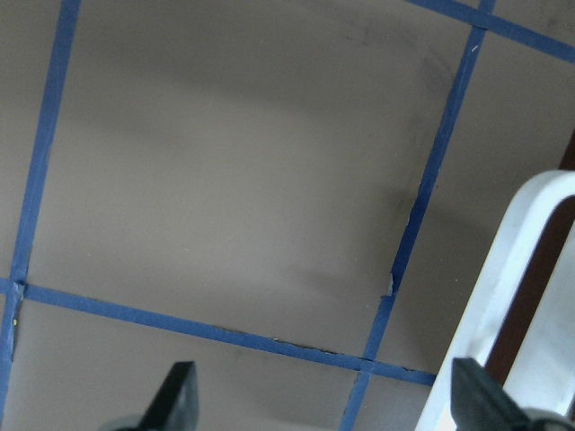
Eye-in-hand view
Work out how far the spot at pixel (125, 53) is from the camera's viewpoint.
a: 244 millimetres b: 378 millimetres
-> a
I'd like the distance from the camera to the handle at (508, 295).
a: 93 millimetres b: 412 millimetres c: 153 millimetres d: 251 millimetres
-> c
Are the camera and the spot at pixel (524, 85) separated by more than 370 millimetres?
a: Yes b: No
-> b
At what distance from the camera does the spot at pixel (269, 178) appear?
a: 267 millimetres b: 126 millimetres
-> a
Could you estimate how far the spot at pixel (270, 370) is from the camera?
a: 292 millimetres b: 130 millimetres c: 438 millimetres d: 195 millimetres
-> a
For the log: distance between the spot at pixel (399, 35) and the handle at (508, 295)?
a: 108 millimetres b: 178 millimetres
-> b
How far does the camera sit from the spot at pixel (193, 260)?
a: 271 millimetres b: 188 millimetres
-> a
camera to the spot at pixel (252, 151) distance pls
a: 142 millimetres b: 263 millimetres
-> b
